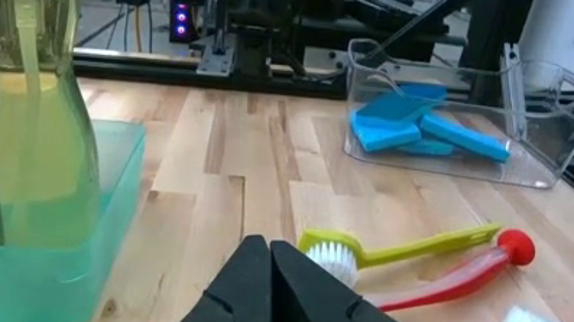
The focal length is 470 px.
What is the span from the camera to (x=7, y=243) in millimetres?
279

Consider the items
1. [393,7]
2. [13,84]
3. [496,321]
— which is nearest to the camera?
[13,84]

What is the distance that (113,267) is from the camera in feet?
1.149

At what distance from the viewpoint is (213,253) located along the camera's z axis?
0.386 metres

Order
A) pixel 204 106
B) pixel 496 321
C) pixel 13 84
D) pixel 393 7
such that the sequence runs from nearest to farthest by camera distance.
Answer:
pixel 13 84 < pixel 496 321 < pixel 204 106 < pixel 393 7

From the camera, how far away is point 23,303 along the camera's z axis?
0.865ft

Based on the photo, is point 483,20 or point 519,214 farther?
point 483,20

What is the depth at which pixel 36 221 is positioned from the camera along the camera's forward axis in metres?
0.278

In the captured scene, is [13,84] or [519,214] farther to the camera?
[519,214]

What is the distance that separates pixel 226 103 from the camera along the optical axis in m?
0.672

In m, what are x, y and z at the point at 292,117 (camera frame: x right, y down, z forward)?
(0.006, -0.059, 0.654)

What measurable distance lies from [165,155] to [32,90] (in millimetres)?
270

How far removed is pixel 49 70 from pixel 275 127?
1.259 ft

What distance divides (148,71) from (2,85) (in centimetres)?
48.5

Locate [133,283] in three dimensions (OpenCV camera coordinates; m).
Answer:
(-0.116, 0.093, 0.340)

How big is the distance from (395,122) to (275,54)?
0.268 m

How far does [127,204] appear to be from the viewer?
36.9cm

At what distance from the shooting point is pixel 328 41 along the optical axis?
0.914m

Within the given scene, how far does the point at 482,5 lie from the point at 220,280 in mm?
754

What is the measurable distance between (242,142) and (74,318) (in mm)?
329

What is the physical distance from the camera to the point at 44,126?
0.262 m

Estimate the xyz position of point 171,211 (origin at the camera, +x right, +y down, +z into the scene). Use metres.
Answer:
(-0.109, 0.048, 0.430)

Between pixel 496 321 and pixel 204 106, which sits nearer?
pixel 496 321
